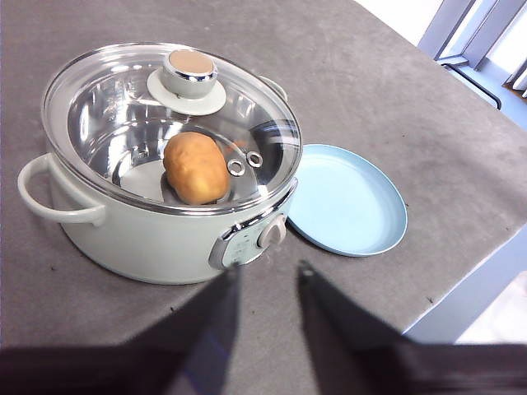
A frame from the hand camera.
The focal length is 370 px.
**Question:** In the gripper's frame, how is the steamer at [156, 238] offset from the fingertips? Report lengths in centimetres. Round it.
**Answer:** left: 9 cm, then down: 7 cm, then forward: 16 cm

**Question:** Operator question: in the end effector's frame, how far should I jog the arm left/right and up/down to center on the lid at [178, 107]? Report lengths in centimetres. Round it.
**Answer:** left: 8 cm, then up: 3 cm

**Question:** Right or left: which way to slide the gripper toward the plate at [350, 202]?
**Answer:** right

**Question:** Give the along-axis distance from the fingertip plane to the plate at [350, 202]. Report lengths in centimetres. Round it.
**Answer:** around 39 cm

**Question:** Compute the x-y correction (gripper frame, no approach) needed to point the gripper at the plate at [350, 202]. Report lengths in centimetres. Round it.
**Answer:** right: 12 cm, then down: 12 cm

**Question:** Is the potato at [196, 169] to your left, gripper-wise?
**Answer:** yes

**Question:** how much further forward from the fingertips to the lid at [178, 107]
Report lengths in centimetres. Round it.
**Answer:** around 22 cm

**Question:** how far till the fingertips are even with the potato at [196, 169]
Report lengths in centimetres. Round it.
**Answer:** around 24 cm

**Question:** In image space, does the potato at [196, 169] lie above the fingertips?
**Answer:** yes

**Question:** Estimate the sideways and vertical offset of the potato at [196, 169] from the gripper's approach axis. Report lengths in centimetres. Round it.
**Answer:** left: 7 cm, then down: 3 cm

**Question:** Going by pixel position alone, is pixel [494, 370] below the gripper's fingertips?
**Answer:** yes

